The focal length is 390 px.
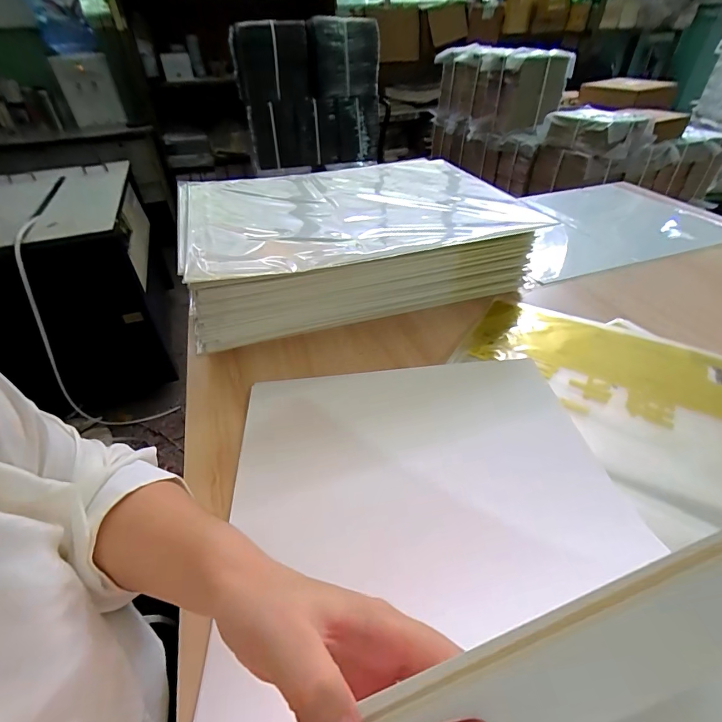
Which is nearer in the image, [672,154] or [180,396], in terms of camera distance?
[180,396]

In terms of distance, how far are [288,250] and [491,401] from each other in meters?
0.341

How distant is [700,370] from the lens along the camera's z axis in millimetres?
548

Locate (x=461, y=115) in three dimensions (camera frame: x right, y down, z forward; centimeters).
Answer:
(59.7, -146.8, 232.8)

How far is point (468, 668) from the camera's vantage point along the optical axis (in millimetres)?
137

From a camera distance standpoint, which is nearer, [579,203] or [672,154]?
[579,203]

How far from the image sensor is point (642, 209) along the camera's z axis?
3.539ft

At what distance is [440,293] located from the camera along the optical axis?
2.133ft

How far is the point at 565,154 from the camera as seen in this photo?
172.3 cm

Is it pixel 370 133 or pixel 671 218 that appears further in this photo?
pixel 370 133

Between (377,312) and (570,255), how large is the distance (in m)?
0.833

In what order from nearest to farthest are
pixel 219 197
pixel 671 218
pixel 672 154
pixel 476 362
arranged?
1. pixel 476 362
2. pixel 219 197
3. pixel 671 218
4. pixel 672 154

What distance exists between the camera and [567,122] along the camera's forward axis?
5.828 ft

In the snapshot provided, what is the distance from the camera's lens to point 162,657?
31.1 cm

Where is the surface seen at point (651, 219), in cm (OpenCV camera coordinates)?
(78.9, -38.6, 106.9)

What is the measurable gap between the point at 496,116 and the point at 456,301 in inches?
69.82

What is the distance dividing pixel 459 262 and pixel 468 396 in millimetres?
246

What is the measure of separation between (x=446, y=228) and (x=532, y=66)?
1.781 meters

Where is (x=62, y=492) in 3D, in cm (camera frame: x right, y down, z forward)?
(-19.7, 8.6, 25.2)

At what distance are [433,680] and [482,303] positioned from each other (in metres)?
0.622

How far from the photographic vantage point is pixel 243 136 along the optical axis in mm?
2429

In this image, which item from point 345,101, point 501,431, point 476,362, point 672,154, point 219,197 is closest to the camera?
point 501,431

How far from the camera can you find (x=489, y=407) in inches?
18.95
